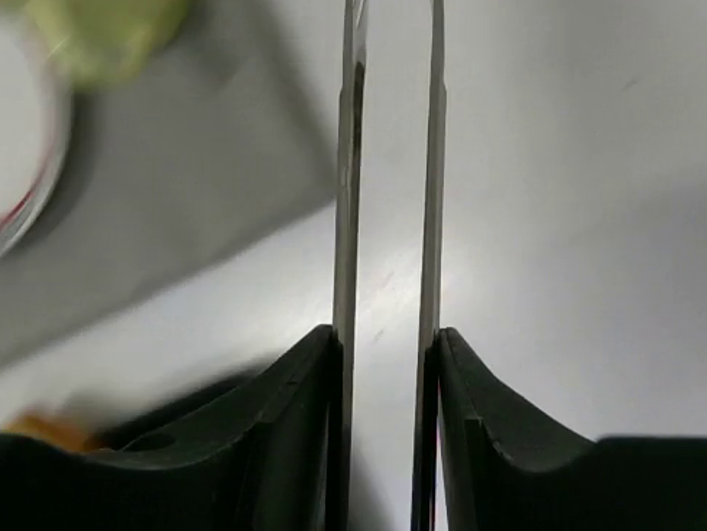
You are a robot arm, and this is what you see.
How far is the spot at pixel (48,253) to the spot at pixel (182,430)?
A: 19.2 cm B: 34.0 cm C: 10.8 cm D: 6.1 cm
B
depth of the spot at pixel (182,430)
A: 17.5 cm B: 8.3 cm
B
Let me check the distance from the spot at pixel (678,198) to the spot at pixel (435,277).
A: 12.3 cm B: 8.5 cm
A
